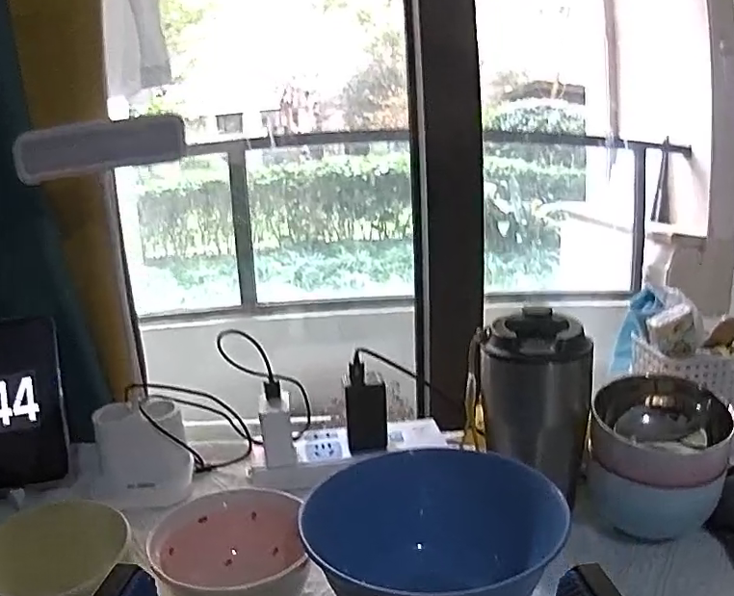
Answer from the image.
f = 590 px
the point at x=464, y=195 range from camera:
2.2 ft
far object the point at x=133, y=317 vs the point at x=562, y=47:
The point at x=562, y=47
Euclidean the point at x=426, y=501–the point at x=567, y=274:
6.6 ft
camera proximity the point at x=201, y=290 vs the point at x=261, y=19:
The point at x=261, y=19
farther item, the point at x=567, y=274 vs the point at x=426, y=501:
The point at x=567, y=274
